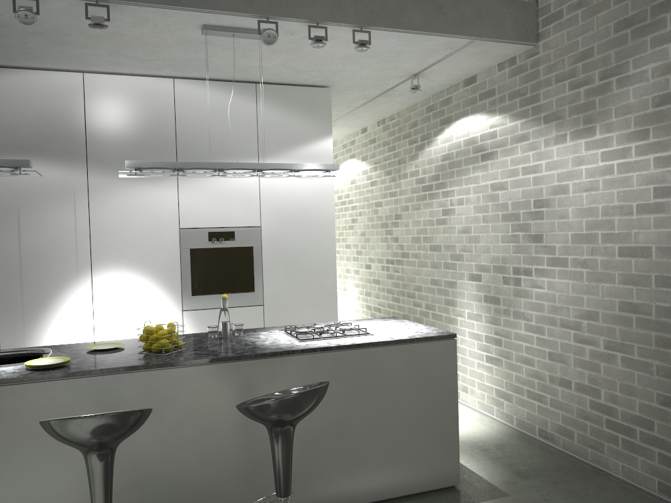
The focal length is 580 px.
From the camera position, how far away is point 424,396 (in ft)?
11.8

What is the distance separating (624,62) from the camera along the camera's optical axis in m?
3.59

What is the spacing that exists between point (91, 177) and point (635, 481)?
176 inches

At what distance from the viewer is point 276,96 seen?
5.18m

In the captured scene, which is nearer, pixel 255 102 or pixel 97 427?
pixel 97 427

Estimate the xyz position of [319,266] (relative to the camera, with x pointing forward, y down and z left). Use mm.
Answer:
(5340, 135, 148)

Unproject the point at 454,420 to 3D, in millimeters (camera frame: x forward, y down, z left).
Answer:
(3660, 1067, -749)

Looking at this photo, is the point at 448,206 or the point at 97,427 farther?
the point at 448,206

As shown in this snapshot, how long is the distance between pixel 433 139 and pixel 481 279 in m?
1.56

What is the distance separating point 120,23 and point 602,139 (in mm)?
3172

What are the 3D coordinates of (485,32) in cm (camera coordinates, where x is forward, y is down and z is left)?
(416, -157, -108)

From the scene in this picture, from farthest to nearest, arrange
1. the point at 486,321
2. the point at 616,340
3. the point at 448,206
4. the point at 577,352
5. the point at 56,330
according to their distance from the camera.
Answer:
the point at 448,206 > the point at 486,321 > the point at 56,330 > the point at 577,352 > the point at 616,340

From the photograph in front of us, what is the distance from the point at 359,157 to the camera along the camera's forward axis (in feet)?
25.1

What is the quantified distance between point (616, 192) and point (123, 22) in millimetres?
3290

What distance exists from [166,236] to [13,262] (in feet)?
3.80

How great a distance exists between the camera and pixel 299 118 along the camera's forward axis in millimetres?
5251

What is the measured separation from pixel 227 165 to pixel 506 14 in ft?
7.55

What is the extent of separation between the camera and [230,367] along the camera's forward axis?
10.4ft

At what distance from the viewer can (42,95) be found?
179 inches

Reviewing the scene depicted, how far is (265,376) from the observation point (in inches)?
128

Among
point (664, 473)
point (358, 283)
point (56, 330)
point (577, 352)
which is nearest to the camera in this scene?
point (664, 473)

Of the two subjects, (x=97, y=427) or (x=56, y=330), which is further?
(x=56, y=330)

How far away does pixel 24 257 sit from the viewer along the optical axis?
4.52 metres
